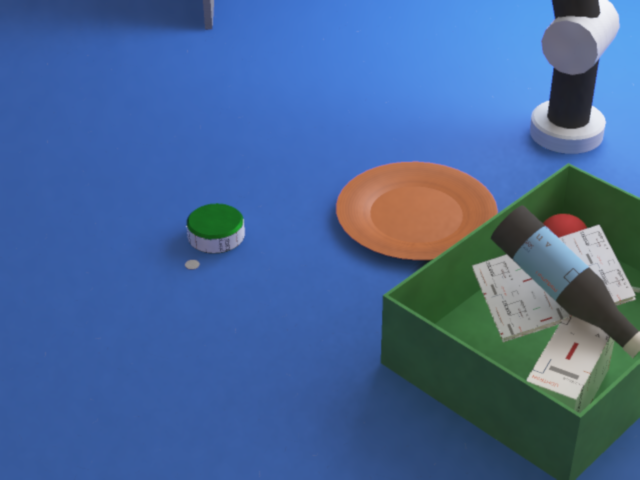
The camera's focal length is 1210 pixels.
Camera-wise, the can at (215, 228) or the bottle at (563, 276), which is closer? The bottle, by the look of it.
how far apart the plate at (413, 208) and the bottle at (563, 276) 0.41 m or so.
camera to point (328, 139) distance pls It's 2.02 m away.
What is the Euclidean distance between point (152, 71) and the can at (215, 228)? Roughly 0.53 m in a straight line.
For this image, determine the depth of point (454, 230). Roughly 1.82 m.
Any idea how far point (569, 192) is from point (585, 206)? Just about 0.03 m.
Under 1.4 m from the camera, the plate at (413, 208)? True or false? false
